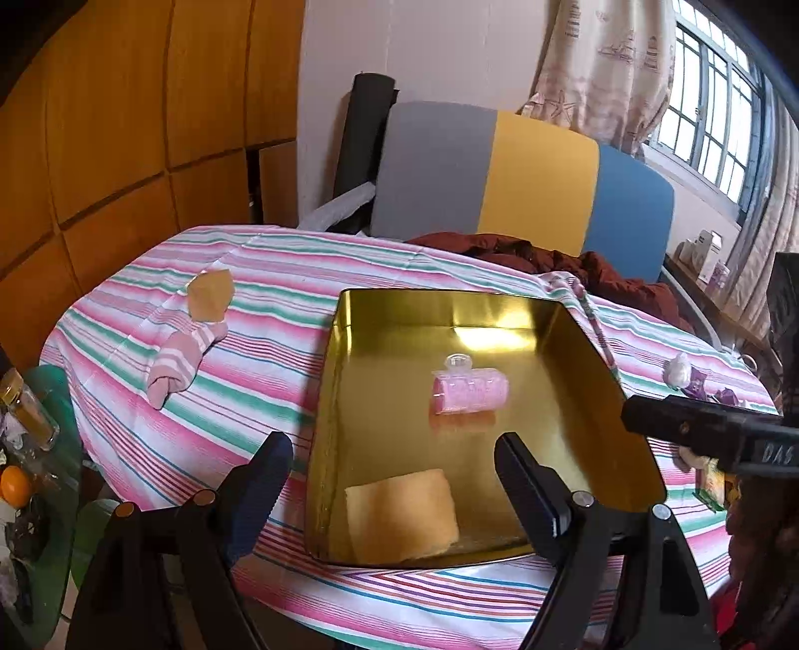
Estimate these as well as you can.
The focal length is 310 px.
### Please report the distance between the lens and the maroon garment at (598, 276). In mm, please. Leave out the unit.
696

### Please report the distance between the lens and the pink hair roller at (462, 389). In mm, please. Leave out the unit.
254

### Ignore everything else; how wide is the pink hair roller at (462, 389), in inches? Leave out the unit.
2.6

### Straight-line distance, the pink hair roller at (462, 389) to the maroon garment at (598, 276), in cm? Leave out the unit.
71.6

